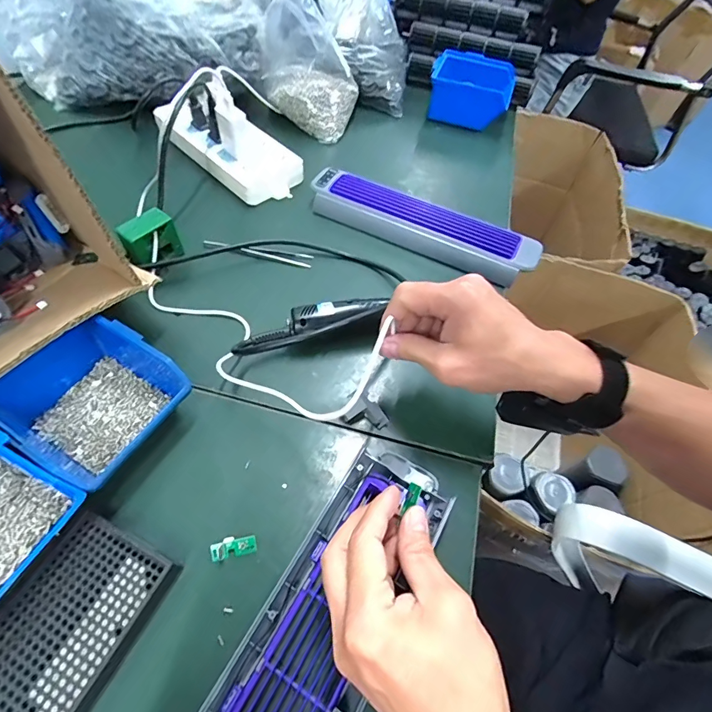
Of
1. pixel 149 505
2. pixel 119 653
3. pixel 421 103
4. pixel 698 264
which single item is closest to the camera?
pixel 119 653

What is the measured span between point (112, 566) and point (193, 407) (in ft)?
0.45

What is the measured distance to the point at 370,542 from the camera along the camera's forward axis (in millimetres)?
241

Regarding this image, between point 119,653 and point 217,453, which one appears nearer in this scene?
point 119,653

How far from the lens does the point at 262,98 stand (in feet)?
2.03

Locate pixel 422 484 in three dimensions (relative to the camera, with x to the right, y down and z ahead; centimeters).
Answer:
(5.7, 11.1, 35.4)

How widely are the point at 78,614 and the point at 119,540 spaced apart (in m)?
0.05

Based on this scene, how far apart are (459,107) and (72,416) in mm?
697

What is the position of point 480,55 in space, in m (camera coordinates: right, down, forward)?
(0.213, -0.512, 0.699)

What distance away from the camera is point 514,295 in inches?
36.08

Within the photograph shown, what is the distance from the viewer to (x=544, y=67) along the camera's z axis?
1.20m

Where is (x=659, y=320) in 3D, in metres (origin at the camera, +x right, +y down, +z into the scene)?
(0.620, -0.072, 0.838)

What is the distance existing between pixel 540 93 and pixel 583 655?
1.38m

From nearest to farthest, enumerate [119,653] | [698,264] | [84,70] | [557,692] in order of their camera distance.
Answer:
[119,653] → [557,692] → [84,70] → [698,264]

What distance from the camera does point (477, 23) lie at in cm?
70.0

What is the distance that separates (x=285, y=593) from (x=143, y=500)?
0.468 feet

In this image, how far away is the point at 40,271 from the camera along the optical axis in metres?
0.42

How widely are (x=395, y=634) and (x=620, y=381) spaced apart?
22.8 centimetres

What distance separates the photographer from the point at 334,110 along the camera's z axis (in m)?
0.64

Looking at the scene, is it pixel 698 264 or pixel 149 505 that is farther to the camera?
pixel 698 264

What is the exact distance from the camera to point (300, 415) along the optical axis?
0.39 m

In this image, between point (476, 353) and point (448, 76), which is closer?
point (476, 353)

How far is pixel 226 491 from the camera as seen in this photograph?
345 mm
